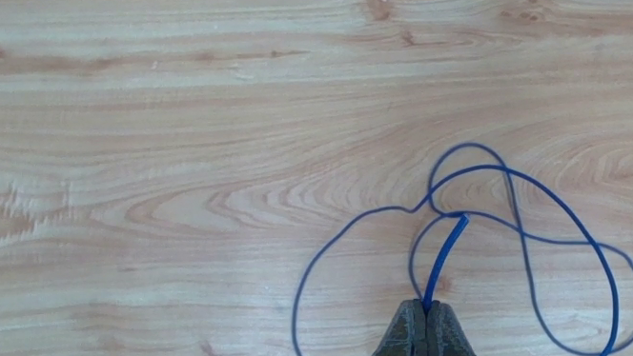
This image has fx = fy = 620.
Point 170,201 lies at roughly 35.9 cm from the camera.
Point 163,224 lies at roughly 35.7 cm from the camera.
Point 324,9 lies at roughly 36.8 cm from the camera.
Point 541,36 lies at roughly 35.8 cm from the camera.
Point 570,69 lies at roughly 35.4 cm from the camera.
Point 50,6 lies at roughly 37.8 cm from the camera.
